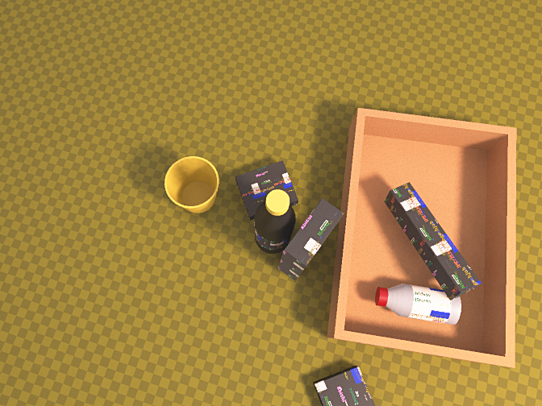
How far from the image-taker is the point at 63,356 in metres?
0.752

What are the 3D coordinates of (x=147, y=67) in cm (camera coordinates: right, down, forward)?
(-24.2, -26.5, 89.8)

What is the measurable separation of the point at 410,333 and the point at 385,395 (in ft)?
0.343

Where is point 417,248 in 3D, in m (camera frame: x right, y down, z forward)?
(0.235, 0.074, 0.774)

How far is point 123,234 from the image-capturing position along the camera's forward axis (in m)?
0.809

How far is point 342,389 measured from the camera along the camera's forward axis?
729mm

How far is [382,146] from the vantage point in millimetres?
864

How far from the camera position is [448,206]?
837 millimetres

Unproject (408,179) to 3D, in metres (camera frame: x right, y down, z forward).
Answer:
(0.243, -0.042, 0.848)

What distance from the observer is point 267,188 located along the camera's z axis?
0.811m

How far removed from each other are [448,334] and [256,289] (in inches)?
12.50

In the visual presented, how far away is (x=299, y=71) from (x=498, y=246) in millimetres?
465

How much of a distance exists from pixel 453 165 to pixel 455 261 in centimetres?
20.8

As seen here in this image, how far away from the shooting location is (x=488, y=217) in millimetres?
823

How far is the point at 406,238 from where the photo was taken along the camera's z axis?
82.0 cm

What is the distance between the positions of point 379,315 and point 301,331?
131mm

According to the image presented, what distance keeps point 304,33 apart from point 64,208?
56.6cm

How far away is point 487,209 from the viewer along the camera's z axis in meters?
0.831
